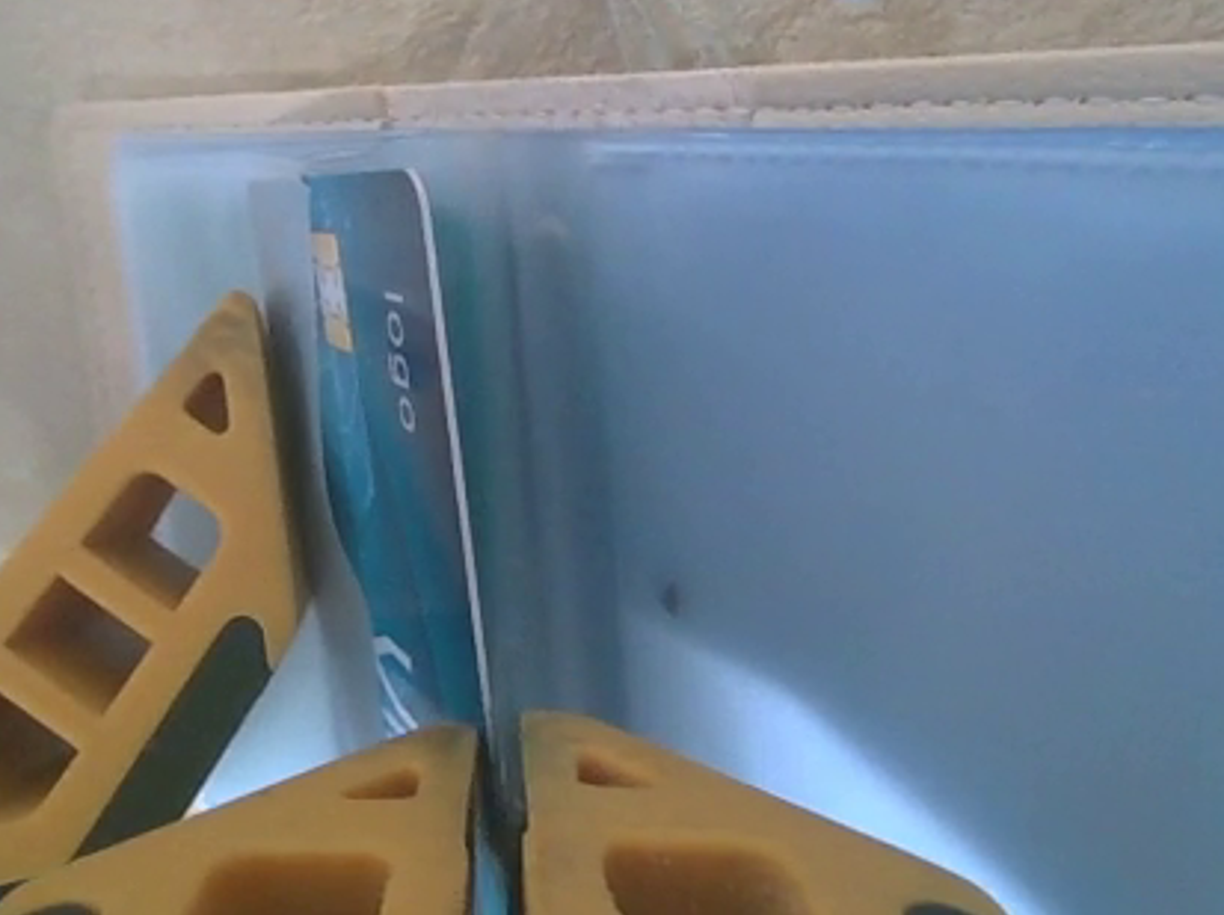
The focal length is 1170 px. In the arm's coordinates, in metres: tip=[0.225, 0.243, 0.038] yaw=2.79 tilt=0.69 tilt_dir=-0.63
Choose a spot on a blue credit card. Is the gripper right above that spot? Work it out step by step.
Blue credit card: pixel (398, 448)
Going straight down, the gripper lands at: (668, 641)
Offset right in the image ≈ -0.015 m
Offset up in the image ≈ 0.022 m
Image right, in the arm's axes = (cos(yaw), sin(yaw)) = (cos(2.79), sin(2.79)) = (-0.939, 0.344)
Image up, in the arm's axes = (-sin(yaw), cos(yaw)) = (-0.344, -0.939)
Move = offset right · image right + offset up · image up = -0.015 · (-0.939, 0.344) + 0.022 · (-0.344, -0.939) = (0.007, -0.026) m
Target = tip + move = (0.225, 0.243) + (0.007, -0.026) = (0.232, 0.217) m
Length of the move = √(0.007² + (-0.026)²) = 0.027 m
Lined up (within 0.02 m)? 0.027 ≥ 0.02, so no
